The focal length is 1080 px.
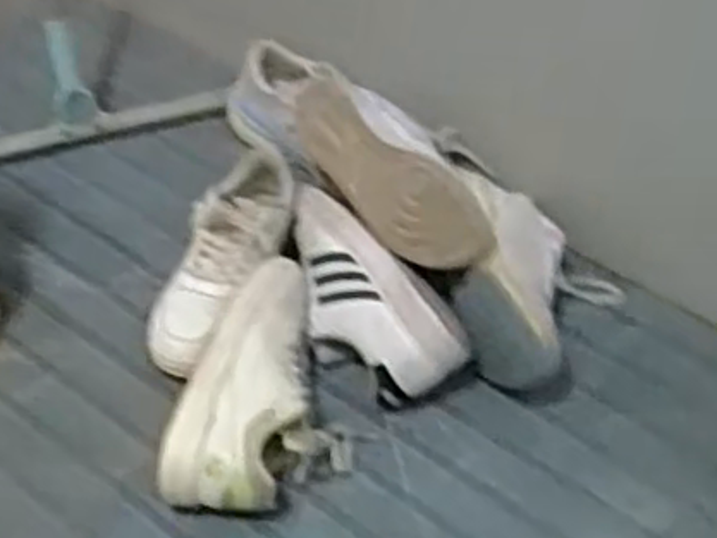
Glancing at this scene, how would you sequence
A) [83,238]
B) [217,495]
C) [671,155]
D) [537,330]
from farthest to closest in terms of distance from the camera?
[671,155] > [83,238] > [537,330] > [217,495]

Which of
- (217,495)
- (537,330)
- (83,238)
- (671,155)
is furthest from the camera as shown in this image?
(671,155)

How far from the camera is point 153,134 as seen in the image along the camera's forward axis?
46.70 inches

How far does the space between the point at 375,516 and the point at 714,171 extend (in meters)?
0.630

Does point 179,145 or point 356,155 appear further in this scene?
point 179,145

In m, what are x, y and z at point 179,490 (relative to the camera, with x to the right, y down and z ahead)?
(-0.141, 0.175, 0.843)

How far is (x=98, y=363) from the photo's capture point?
0.994 m

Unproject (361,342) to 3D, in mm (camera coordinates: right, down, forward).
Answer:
(3, 65, 944)

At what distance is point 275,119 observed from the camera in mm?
1125

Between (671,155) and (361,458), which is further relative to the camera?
(671,155)

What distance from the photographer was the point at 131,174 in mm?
1161

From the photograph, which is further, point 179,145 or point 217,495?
point 179,145

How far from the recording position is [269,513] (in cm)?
88.5

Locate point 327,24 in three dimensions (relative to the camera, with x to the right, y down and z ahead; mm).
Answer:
(-36, -285, 1269)

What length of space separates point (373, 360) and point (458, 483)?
12.9 centimetres

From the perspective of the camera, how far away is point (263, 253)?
3.245ft

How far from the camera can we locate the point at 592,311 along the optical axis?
1028 millimetres

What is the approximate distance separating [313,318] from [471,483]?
208 mm

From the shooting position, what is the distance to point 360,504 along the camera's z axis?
2.952 feet

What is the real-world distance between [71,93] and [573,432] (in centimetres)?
63.8

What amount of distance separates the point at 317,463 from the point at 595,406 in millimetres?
258

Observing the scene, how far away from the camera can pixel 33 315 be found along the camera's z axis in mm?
1026

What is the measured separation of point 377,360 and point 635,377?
9.64 inches
